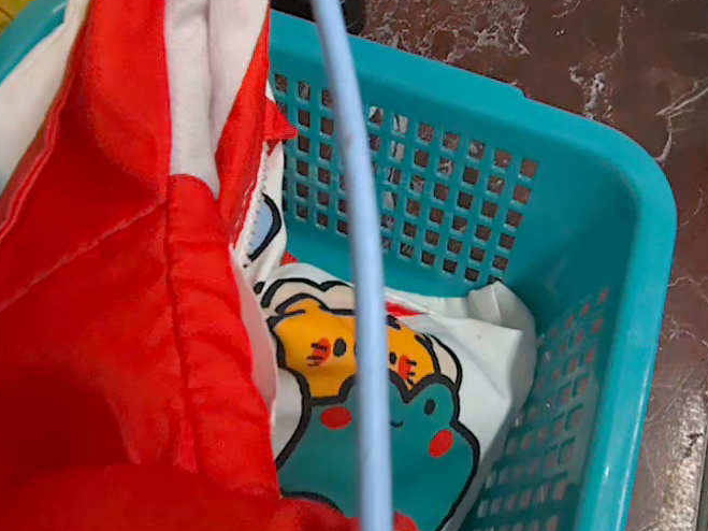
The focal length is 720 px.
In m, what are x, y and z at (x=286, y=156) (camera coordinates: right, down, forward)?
(-0.030, -0.047, 0.323)

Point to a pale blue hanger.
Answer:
(336,72)

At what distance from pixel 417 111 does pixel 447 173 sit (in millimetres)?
38

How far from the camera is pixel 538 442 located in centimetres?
26.1

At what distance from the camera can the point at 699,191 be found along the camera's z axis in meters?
0.372

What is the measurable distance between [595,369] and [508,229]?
81 mm

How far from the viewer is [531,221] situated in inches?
11.49

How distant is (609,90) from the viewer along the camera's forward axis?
39.9cm

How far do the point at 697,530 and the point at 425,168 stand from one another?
0.180 m

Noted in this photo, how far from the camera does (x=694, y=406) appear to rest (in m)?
0.328

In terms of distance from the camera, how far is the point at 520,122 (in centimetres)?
26.1

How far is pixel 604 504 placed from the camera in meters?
0.208

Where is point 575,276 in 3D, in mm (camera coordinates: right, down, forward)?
(87, 3, 282)

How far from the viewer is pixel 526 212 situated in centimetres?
29.0
